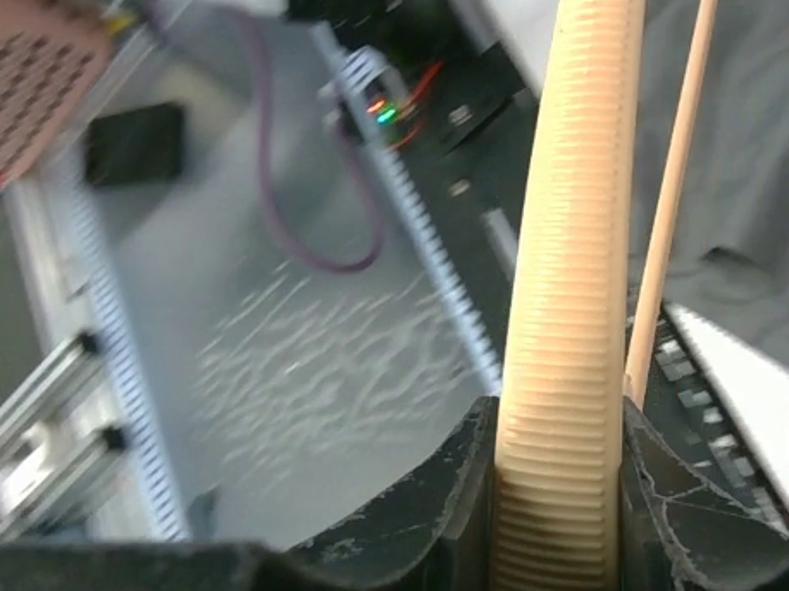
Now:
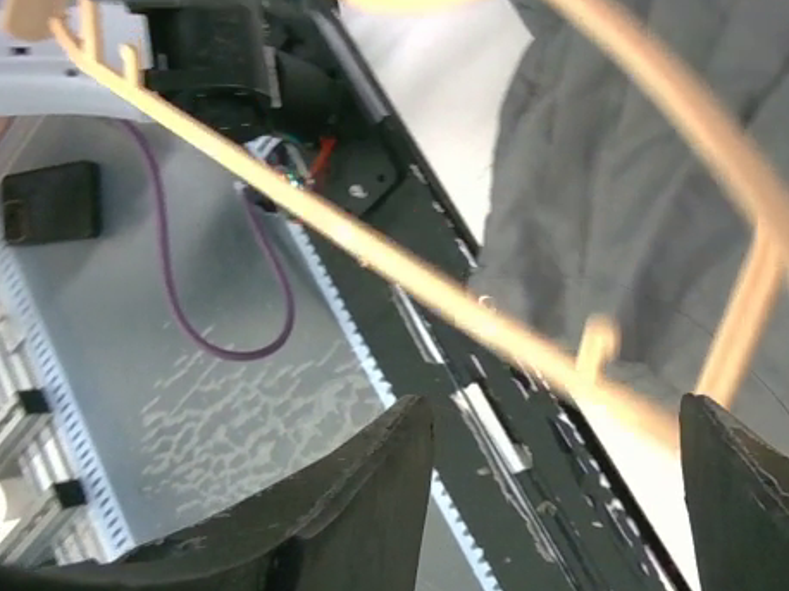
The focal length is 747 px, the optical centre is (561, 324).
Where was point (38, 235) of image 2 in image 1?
[117, 176]
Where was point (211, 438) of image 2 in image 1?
[271, 379]
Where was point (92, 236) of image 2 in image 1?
[169, 178]
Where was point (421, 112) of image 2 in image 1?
[532, 38]
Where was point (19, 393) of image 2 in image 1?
[74, 335]
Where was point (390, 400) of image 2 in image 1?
[473, 337]
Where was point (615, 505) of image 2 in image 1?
[724, 442]
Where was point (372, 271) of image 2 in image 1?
[467, 198]
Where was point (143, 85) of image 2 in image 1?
out of view
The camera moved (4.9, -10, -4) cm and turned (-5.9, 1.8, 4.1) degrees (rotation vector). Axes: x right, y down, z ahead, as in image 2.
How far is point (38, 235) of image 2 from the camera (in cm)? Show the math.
Match in image 1: (117, 176)
Lens distortion: small
Corrected for the turn = (117, 176) rotated by (5.9, -1.8, -4.1) degrees = (60, 125)
Shift in y = 125 - 235 = -110 px
Pixels from centre = 125 - 324 = -199 px
Depth = (focal length * move down - pixels from centre * move ahead) / shift = (747 * (-10) - (-199) * (-4)) / (-110) = (-7470 - 796) / (-110) = -8266 / (-110) = 75.1 cm
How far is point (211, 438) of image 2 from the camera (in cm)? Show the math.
Match in image 1: (271, 379)
Lens distortion: small
Corrected for the turn = (271, 379) rotated by (5.9, -1.8, -4.1) degrees = (247, 324)
Shift in y = 324 - 438 = -114 px
Pixels from centre = 324 - 324 = 0 px
Depth = (focal length * move down - pixels from centre * move ahead) / shift = (747 * (-10) - 0 * (-4)) / (-114) = (-7470 - 0) / (-114) = -7470 / (-114) = 65.5 cm
